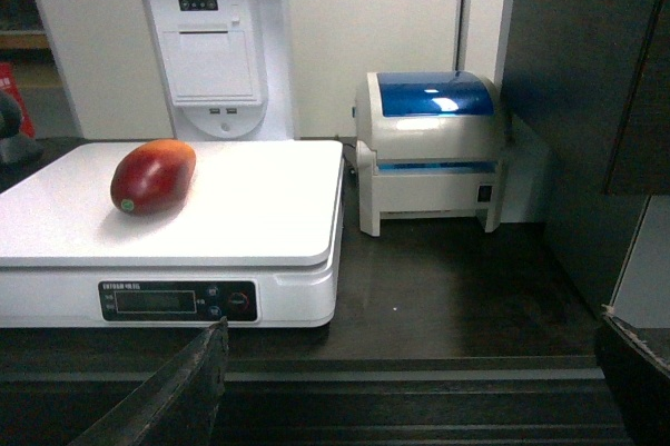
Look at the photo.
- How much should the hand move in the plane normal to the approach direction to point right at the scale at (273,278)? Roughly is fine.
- 8cm to the left and 14cm down.
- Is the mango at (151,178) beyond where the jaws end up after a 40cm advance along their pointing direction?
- No.
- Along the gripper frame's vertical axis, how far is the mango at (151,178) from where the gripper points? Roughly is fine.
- 8cm down.
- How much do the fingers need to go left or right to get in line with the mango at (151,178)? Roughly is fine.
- 19cm to the left.
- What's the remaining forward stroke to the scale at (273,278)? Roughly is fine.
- 22cm.
